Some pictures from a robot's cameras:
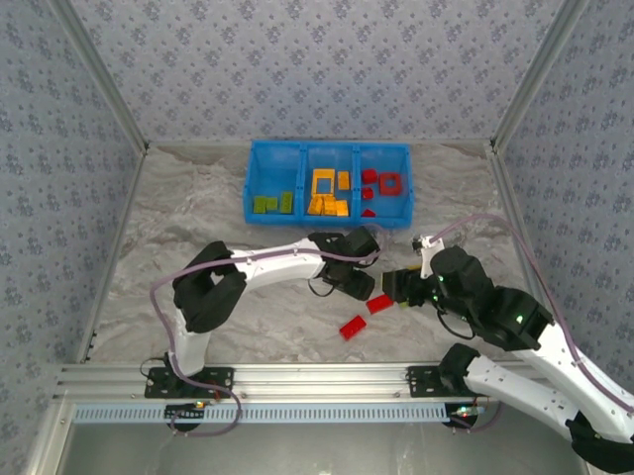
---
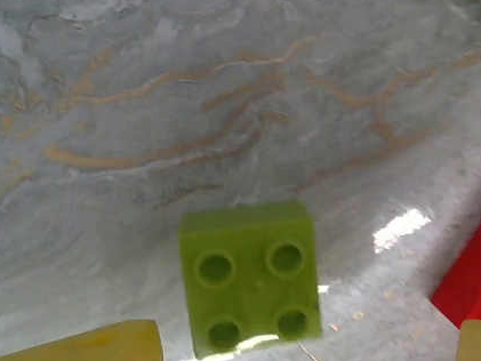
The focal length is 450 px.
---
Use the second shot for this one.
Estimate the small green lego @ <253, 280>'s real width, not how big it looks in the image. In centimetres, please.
approximately 3.0cm

